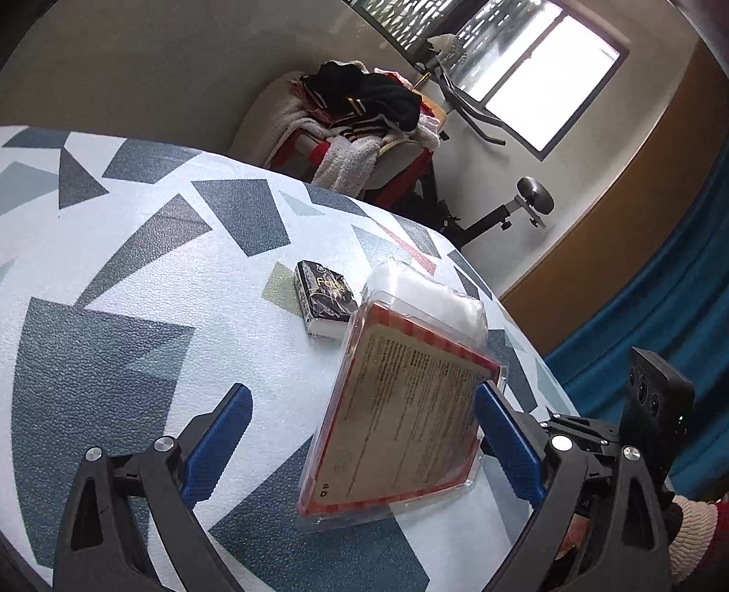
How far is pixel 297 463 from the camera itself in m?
0.13

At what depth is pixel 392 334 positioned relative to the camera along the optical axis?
132mm

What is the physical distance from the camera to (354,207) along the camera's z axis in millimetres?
434

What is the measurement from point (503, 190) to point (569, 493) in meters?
1.58

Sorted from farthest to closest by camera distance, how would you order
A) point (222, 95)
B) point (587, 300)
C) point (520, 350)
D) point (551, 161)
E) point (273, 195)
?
point (551, 161)
point (587, 300)
point (222, 95)
point (520, 350)
point (273, 195)

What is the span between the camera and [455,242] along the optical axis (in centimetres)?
129.9

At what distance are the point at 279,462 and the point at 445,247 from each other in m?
0.52

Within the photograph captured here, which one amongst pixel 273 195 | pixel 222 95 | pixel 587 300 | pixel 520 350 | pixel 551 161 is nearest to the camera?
pixel 273 195

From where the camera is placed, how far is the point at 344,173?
0.78 meters

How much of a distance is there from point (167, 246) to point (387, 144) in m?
0.78

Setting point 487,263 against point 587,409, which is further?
point 487,263

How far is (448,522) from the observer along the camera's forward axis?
14.7cm

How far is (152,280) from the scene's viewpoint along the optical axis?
150 millimetres

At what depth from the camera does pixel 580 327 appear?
0.83m

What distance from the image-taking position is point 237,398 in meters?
0.10

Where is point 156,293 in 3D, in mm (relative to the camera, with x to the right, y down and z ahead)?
(-131, -3, 147)

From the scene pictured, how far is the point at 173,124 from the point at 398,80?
812 millimetres

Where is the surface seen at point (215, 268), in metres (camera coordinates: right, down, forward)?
(-0.110, -0.021, 0.192)

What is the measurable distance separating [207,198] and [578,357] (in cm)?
109.5

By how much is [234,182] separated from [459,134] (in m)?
1.50

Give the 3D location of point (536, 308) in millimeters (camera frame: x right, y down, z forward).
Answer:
(630, 42, 917)

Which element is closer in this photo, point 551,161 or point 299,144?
point 299,144

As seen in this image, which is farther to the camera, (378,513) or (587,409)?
(587,409)
